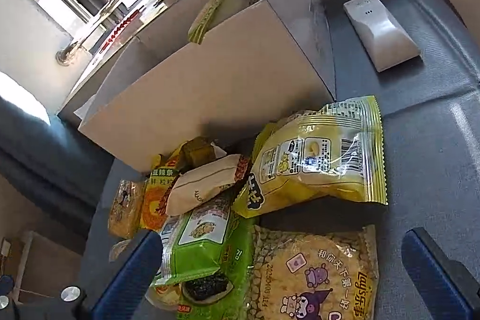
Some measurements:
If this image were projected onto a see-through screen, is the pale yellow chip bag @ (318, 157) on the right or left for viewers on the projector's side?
Right
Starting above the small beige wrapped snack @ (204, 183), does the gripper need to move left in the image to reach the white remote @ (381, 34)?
No
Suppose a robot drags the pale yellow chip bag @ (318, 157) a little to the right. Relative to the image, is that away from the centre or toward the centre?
Away from the centre
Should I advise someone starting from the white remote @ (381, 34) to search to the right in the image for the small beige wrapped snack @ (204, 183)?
No
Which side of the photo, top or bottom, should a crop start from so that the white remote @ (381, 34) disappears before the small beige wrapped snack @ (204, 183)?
Top
